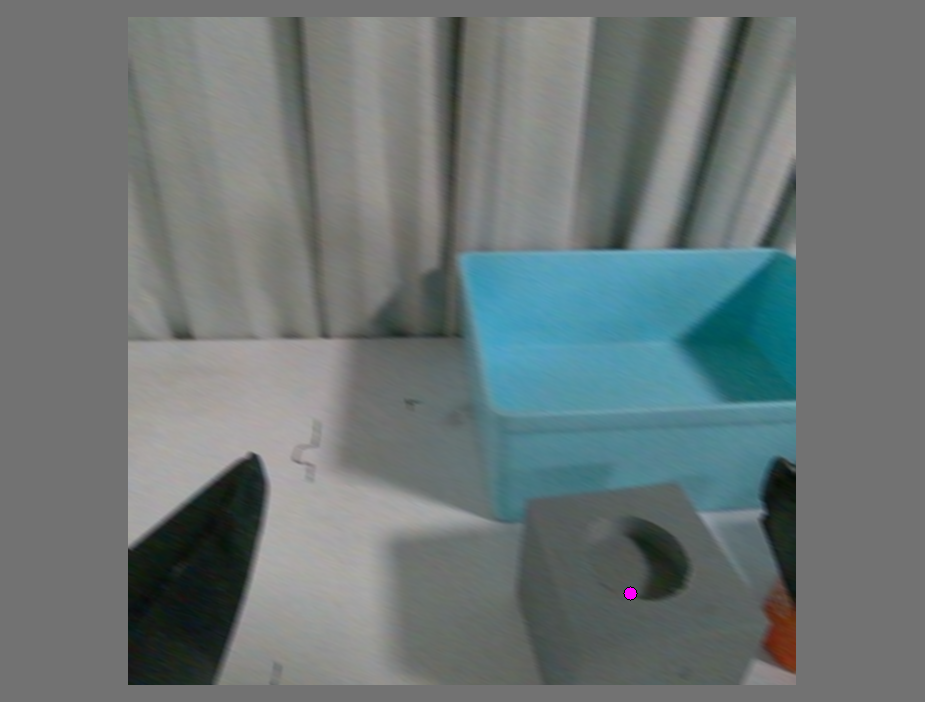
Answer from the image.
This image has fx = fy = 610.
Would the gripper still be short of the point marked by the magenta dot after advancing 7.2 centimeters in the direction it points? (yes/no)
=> yes
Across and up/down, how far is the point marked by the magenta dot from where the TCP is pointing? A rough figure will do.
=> 8 centimeters right and 18 centimeters down
